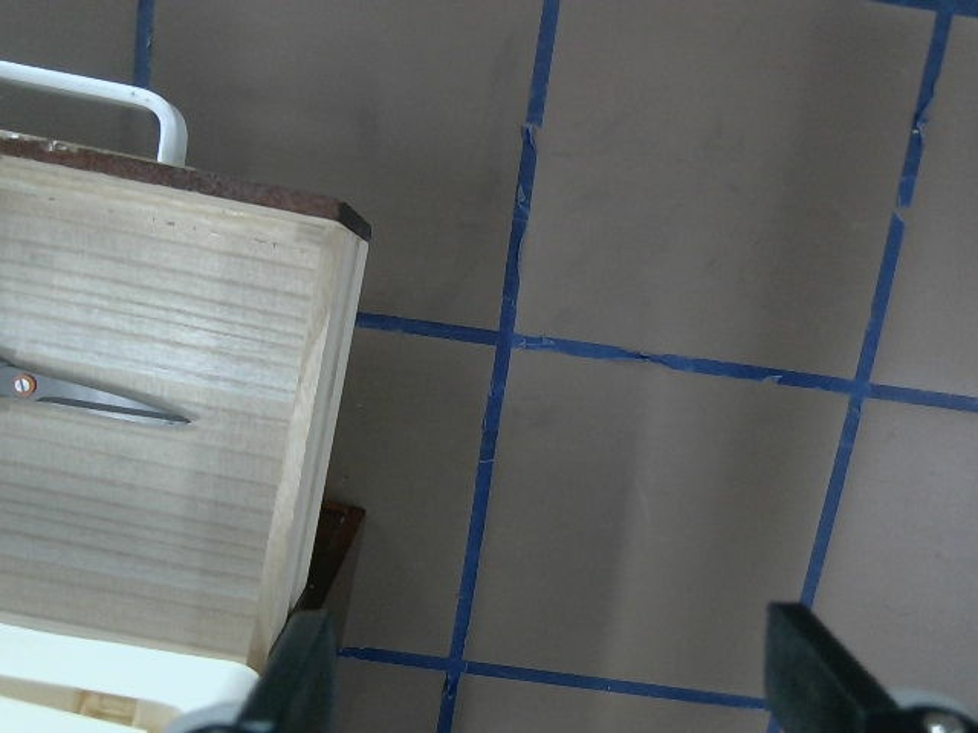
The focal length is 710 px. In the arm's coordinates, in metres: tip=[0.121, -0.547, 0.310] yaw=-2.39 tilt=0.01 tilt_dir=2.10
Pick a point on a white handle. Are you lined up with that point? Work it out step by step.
White handle: at (46, 80)
Going straight down, the gripper lands at: (512, 396)
Gap right in the picture ≈ -0.202 m
Gap up in the picture ≈ 0.168 m
Picture right, in the arm's axes = (cos(yaw), sin(yaw)) = (cos(-2.39), sin(-2.39)) = (-0.731, -0.683)
Picture up, in the arm's axes = (-sin(yaw), cos(yaw)) = (0.683, -0.731)
Move = gap right × picture right + gap up × picture up = -0.202 × (-0.731, -0.683) + 0.168 × (0.683, -0.731) = (0.262, 0.015) m
Goal = tip + move = (0.121, -0.547) + (0.262, 0.015) = (0.383, -0.532) m
Length of the move = √(0.262² + 0.015²) = 0.262 m
Lined up (within 0.02 m)? 0.262 ≥ 0.02, so no
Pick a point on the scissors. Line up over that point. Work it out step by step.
Scissors: at (22, 382)
Going straight down, the gripper lands at: (512, 396)
Gap right in the picture ≈ -0.244 m
Gap up in the picture ≈ 0.032 m
Picture right, in the arm's axes = (cos(yaw), sin(yaw)) = (cos(-2.39), sin(-2.39)) = (-0.731, -0.683)
Picture up, in the arm's axes = (-sin(yaw), cos(yaw)) = (0.683, -0.731)
Move = gap right × picture right + gap up × picture up = -0.244 × (-0.731, -0.683) + 0.032 × (0.683, -0.731) = (0.200, 0.143) m
Goal = tip + move = (0.121, -0.547) + (0.200, 0.143) = (0.321, -0.404) m
Length of the move = √(0.200² + 0.143²) = 0.246 m
Already lined up (within 0.02 m)? 0.246 ≥ 0.02, so no
